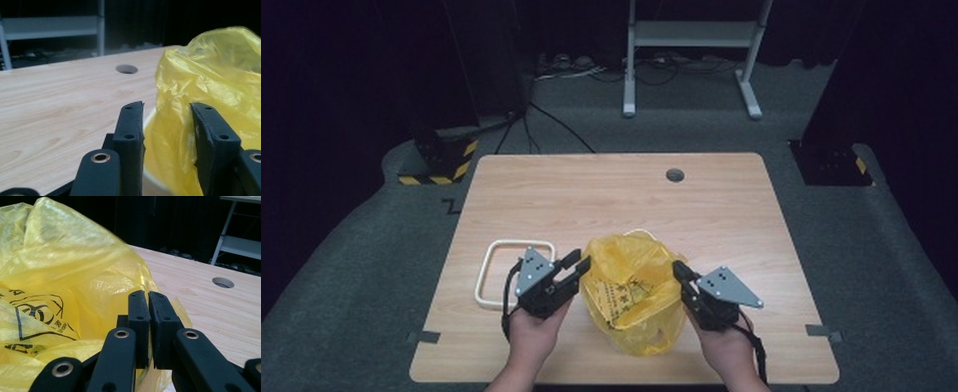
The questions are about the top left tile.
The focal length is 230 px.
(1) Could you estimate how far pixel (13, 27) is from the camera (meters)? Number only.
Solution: 1.67
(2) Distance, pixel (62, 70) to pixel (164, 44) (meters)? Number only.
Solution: 1.14
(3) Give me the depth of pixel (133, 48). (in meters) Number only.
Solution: 2.49
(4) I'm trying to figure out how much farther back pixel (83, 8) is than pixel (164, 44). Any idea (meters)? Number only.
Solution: 0.41
